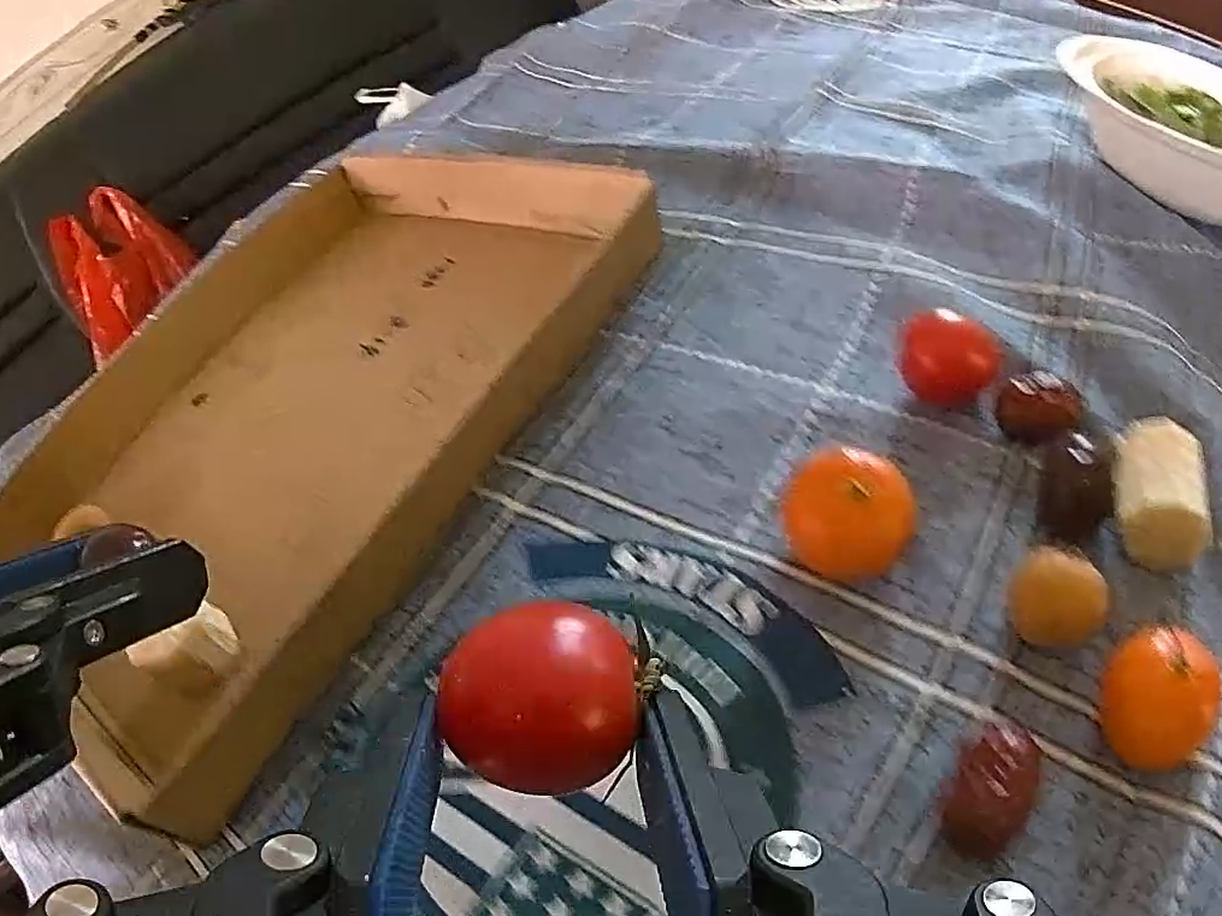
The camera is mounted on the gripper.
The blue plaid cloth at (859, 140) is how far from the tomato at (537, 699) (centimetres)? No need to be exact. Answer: 34
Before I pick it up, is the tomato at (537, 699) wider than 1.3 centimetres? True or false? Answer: True
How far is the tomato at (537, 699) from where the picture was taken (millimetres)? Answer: 105
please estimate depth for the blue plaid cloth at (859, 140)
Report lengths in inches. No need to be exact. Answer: 12
